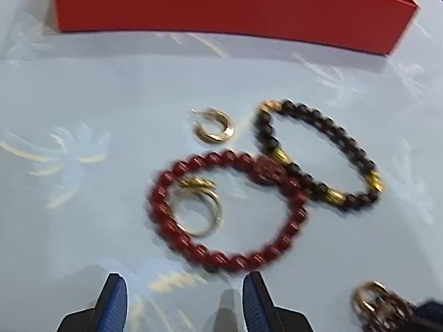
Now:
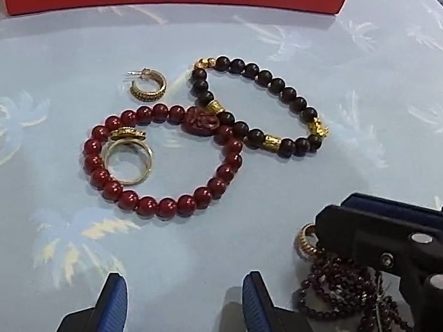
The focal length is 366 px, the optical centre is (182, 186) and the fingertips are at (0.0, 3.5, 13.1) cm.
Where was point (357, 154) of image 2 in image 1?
[409, 209]
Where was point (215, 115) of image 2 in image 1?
[282, 166]
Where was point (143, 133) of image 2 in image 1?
[211, 182]
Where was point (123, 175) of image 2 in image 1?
[191, 226]
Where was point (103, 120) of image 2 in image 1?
[169, 164]
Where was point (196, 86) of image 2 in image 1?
[263, 132]
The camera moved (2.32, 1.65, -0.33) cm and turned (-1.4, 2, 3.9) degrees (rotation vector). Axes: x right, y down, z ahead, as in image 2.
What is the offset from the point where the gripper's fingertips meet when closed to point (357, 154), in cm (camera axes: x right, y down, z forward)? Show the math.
In image 1: (409, 209)
Lens distortion: too large to triangulate
Estimated depth ≈ 17.3 cm
Right of the camera ≈ 9.0 cm
Down from the camera ≈ -1.7 cm
From the fingertips = (right, down, depth) − fingertips = (9.0, -1.7, 17.3) − (0.0, 3.5, 13.1) = (9.0, -5.2, 4.2) cm
Is that point where the fingertips would close? no
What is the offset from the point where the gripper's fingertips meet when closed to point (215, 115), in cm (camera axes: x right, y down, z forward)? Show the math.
In image 1: (282, 166)
Lens distortion: small
Without the rotation = (282, 166) rotated by (1.4, -2, -3.9) degrees = (267, 151)
Shift in x = 267 − 215 = 52 px
Pixels from centre = 267 − 182 = 85 px
Depth = (focal length × move right − pixels from centre × move ahead) ÷ shift = (366 × 2.32 − 85 × (-0.33)) ÷ 52 = (849.12 − (-28.05)) ÷ 52 = 877.17 ÷ 52 = 16.9 cm
Right of the camera = (x − centre x) × depth ÷ focal length = (215 − 182) × 16.9 ÷ 366 = 1.5 cm
Down from the camera = (y − centre y) × depth ÷ focal length = (115 − 186) × 16.9 ÷ 366 = -3.3 cm
From the fingertips = (right, down, depth) − fingertips = (1.5, -3.3, 16.9) − (0.0, 3.5, 13.1) = (1.5, -6.8, 3.8) cm
Is that point where the fingertips would close? no
